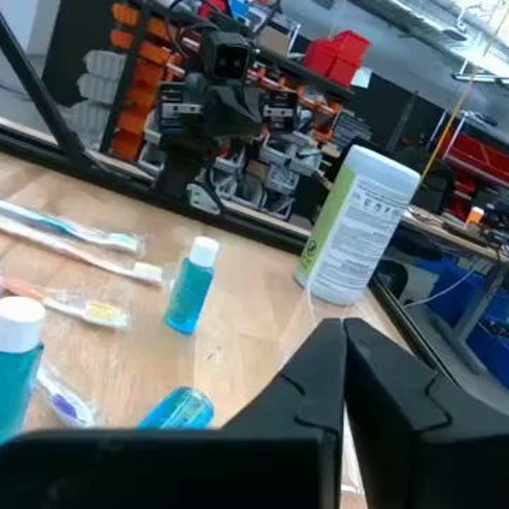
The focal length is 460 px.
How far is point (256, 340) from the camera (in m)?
0.479
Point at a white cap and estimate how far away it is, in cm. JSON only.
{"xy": [19, 313], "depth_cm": 22.3}
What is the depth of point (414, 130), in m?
5.239
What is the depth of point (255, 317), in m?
0.523
